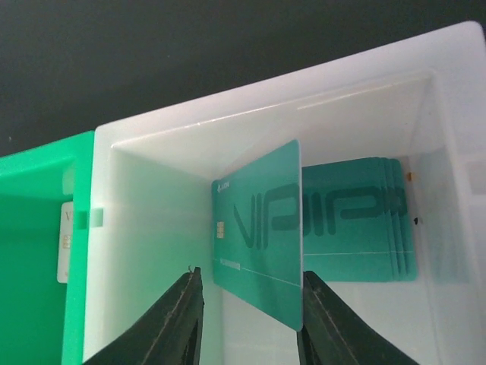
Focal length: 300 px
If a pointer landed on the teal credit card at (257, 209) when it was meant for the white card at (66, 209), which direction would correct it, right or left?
left

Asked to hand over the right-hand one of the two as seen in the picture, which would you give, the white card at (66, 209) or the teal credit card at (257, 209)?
the teal credit card

